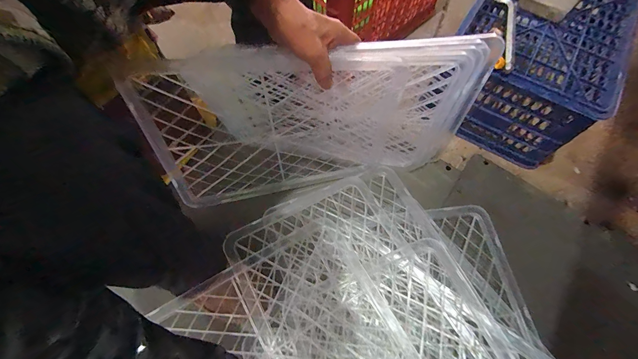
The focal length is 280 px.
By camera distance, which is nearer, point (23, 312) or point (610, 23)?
point (23, 312)

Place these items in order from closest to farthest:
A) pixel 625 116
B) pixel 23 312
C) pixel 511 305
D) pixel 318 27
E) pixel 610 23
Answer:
pixel 23 312 → pixel 318 27 → pixel 511 305 → pixel 610 23 → pixel 625 116

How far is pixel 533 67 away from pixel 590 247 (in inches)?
15.38

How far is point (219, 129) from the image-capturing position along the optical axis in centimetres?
48.3

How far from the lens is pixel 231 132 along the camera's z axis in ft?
1.61

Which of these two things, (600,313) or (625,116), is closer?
(600,313)

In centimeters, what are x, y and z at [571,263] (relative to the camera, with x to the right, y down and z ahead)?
(51.9, 17.2, 57.6)

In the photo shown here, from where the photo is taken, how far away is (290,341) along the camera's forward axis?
0.47 m

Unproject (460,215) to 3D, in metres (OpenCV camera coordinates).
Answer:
(0.296, 0.076, 0.589)

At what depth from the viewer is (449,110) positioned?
0.50 meters

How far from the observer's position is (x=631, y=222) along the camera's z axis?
0.59 meters

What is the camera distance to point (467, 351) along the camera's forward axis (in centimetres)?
43.4

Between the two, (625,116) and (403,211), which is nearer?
(403,211)

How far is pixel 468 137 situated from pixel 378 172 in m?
0.27

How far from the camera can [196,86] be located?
0.43 m

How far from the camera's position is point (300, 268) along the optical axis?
52.4 centimetres

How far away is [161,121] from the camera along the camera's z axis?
1.464ft

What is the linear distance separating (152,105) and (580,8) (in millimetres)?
963

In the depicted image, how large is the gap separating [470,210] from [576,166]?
1.073ft

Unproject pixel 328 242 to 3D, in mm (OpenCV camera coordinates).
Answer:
(19, 120, 540)

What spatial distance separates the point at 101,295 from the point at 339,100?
0.41 metres

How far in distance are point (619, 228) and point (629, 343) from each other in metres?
0.23

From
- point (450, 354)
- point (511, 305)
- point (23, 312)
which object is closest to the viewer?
point (23, 312)
